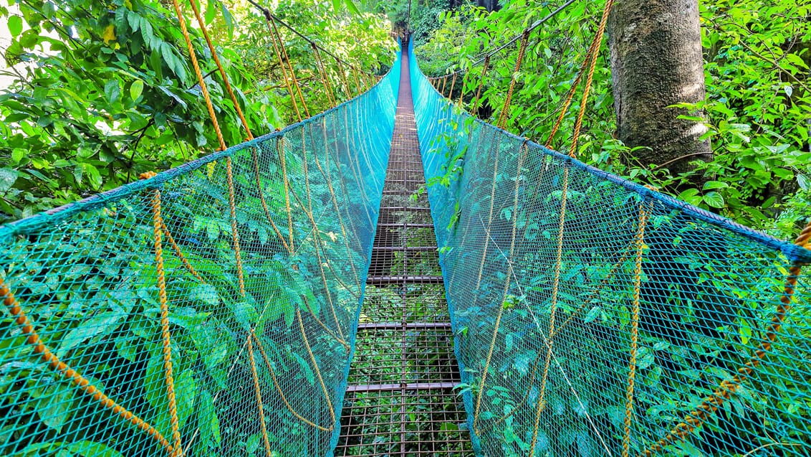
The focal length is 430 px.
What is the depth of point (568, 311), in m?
1.230
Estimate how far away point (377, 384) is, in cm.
217.8
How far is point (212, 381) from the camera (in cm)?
102.5
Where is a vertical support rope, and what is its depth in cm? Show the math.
Pixel: (507, 285)
Edges: (475, 432), (526, 140)
Size in the image = sqrt((526 - 475)**2 + (432 - 140)**2) = 296 px
Actual size ~ 110.0 cm
Distance from the camera = focal length * actual size / size in the image = 430 * 110.0 / 296 = 159.8 cm
